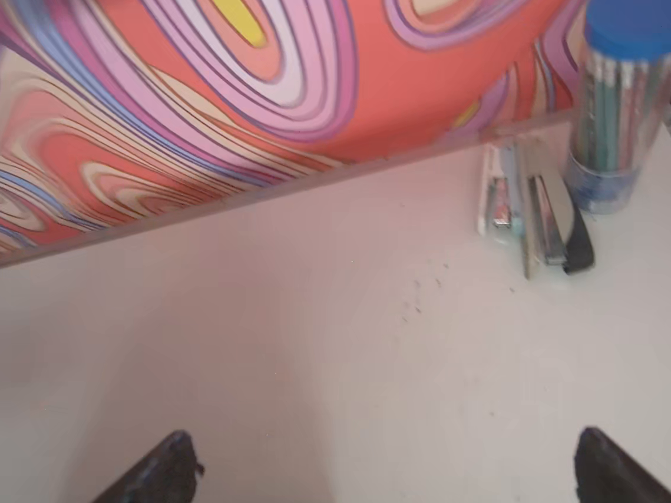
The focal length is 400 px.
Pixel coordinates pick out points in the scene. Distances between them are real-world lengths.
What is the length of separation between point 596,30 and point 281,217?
0.41 m

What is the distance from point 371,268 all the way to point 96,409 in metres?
0.36

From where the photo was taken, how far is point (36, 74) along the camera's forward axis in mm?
476

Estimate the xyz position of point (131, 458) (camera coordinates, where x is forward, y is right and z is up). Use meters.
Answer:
(0.477, -0.213, -0.205)

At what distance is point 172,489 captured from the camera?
0.09m

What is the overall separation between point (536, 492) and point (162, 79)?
53.8 cm

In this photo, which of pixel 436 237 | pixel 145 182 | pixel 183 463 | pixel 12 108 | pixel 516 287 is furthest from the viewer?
pixel 145 182

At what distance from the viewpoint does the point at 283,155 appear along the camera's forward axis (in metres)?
0.56

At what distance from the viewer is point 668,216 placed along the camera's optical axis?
358 millimetres

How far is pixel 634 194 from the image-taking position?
0.38 meters

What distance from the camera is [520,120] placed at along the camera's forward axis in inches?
19.31

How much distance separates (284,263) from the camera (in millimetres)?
515

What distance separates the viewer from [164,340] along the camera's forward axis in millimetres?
531

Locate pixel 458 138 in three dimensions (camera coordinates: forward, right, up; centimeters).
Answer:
(50.1, 16.4, 14.0)

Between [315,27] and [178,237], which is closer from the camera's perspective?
[315,27]

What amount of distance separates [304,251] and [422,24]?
0.28m

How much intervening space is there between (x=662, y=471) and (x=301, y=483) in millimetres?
309

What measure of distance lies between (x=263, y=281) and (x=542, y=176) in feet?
1.15

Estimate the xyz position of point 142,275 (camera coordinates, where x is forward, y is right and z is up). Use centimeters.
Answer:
(59.3, -25.9, -2.9)

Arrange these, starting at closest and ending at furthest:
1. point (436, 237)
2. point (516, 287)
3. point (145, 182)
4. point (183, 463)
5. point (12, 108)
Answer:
point (183, 463)
point (516, 287)
point (436, 237)
point (12, 108)
point (145, 182)

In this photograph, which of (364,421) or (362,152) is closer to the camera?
(364,421)

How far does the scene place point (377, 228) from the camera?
19.19 inches

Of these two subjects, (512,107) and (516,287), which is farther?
(512,107)
